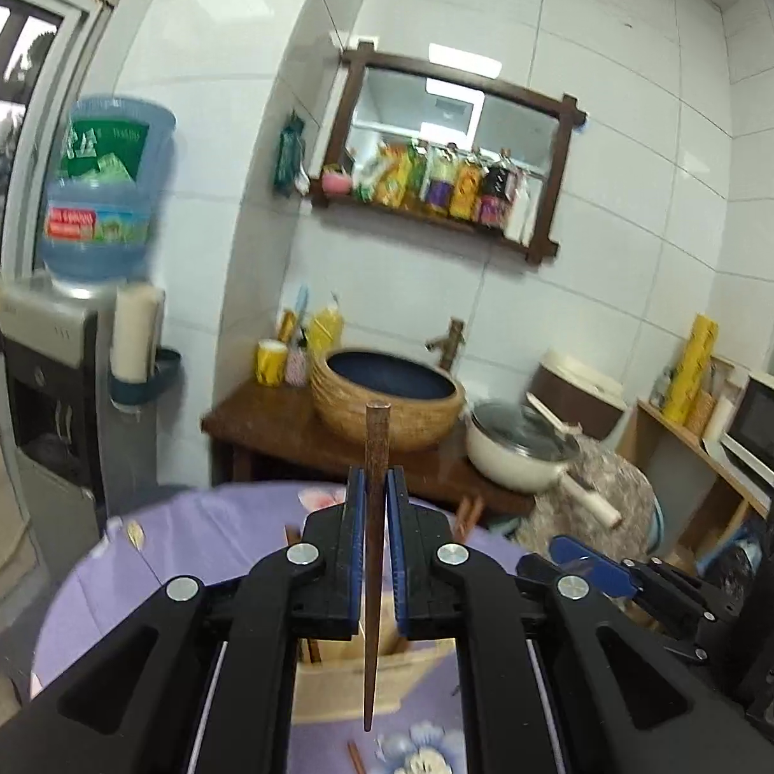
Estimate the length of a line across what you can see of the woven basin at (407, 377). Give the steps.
True span ≈ 35.1 cm
Edges: (310, 384), (459, 415)
Apparent span = √((459 − 310)² + (415 − 384)²) = 152 px
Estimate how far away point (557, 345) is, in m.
1.172
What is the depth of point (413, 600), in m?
0.068
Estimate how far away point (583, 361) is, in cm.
117.8
